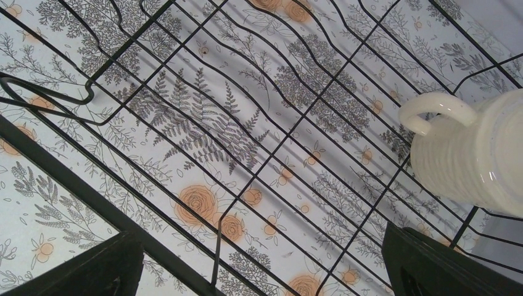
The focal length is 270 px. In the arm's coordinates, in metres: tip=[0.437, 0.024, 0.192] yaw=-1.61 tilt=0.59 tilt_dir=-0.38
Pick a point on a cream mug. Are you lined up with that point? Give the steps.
Cream mug: at (467, 142)
Going straight down, the gripper lands at: (234, 204)
Gap right in the image ≈ 0.177 m
Gap up in the image ≈ 0.051 m
Image right, in the arm's axes = (cos(yaw), sin(yaw)) = (cos(-1.61), sin(-1.61)) = (-0.039, -0.999)
Image up, in the arm's axes = (-sin(yaw), cos(yaw)) = (0.999, -0.039)
Move = gap right * image right + gap up * image up = 0.177 * (-0.039, -0.999) + 0.051 * (0.999, -0.039) = (0.044, -0.179) m
Goal = tip + move = (0.437, 0.024) + (0.044, -0.179) = (0.481, -0.155) m
Distance to move = sqrt(0.044^2 + (-0.179)^2) = 0.184 m
Lined up (within 0.02 m)? 0.184 >= 0.02, so no
